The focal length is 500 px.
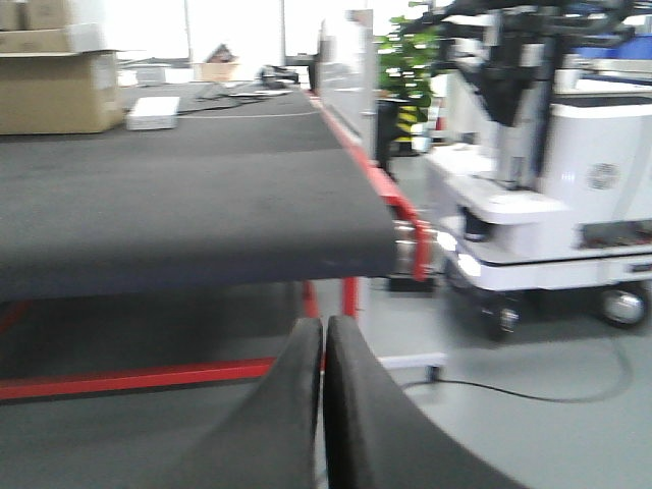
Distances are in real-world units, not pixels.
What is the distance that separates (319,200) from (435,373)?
996 millimetres

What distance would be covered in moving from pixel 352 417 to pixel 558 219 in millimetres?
1811

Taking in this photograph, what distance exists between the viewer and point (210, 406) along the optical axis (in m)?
1.56

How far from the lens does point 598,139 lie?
161.9 centimetres

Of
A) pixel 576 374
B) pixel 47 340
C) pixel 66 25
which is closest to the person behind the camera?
pixel 66 25

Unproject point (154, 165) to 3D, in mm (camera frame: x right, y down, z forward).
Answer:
(-399, -147, 1177)

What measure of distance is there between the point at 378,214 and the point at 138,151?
78.3 centimetres

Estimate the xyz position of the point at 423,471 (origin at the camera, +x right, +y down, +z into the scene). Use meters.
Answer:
(0.012, 0.029, 0.061)

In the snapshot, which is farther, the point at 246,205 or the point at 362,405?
the point at 246,205

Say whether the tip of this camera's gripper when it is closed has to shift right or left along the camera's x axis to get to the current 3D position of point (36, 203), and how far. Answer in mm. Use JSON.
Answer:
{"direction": "left", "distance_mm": 523}

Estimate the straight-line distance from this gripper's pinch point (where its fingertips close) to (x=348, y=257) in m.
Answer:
0.66

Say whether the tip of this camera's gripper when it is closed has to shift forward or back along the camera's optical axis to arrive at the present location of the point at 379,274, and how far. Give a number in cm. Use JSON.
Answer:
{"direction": "forward", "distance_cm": 67.7}

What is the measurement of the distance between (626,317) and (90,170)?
1.87 meters

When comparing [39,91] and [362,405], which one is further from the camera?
[39,91]

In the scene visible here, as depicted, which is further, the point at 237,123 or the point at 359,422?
the point at 237,123

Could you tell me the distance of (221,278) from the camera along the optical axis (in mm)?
770

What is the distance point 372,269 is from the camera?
79.4 centimetres

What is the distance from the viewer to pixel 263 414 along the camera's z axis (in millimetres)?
76

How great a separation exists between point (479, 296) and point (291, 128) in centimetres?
98.4

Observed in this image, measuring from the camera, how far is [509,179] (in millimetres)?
1845

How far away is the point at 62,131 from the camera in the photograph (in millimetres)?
1603

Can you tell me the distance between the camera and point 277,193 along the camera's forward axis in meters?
0.95

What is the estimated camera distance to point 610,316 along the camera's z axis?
1.94 m

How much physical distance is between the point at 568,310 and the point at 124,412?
1687 millimetres

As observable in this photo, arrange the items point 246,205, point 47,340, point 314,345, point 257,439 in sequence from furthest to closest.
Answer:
point 47,340 > point 246,205 > point 314,345 > point 257,439

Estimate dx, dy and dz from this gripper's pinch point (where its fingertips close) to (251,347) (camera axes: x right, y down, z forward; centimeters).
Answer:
(-26.5, 39.5, 167.6)

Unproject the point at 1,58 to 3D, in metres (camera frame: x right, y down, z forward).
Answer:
(-0.956, -0.502, 1.496)
